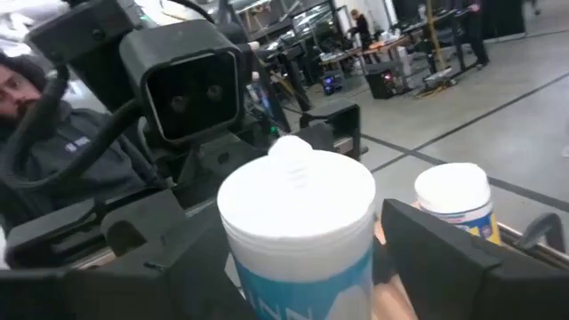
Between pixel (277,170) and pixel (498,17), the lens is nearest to pixel (277,170).
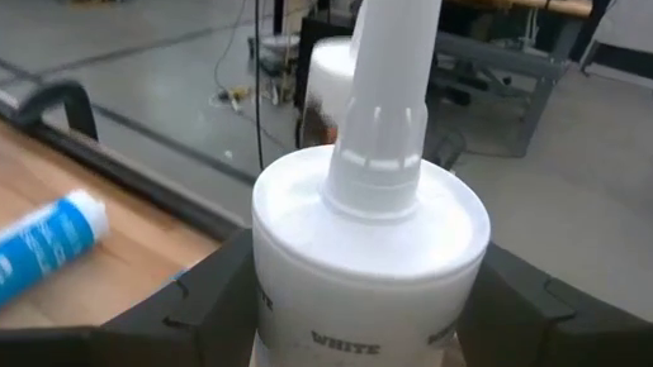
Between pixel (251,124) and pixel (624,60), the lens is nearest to pixel (251,124).
